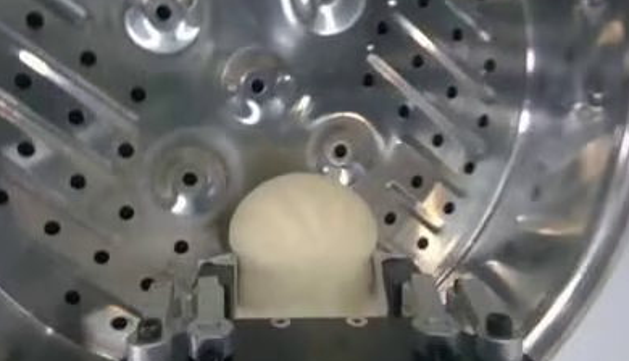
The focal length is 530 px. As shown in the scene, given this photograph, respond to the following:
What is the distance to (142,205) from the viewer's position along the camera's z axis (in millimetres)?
236

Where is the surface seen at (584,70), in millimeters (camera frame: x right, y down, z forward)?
(122, -50, 245)

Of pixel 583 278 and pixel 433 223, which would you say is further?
pixel 433 223

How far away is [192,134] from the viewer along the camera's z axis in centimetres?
23.5

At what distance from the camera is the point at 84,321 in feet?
0.777

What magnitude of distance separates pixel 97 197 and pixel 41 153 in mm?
30

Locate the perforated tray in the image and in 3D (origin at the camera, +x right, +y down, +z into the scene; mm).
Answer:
(247, 82), at (-31, -44, 238)

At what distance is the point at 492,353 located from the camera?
150 millimetres

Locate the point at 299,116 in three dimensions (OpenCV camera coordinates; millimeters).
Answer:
(-8, -30, 250)

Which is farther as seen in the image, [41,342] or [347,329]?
[41,342]

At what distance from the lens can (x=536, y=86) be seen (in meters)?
0.275

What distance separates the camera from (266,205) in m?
0.236

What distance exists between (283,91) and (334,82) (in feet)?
0.084

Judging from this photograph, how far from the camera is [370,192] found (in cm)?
27.0

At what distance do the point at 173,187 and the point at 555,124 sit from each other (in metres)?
0.186

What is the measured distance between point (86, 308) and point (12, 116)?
9.1 cm

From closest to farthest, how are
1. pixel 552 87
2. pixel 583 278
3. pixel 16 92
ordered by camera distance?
pixel 16 92 < pixel 583 278 < pixel 552 87

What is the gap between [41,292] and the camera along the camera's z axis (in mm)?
225
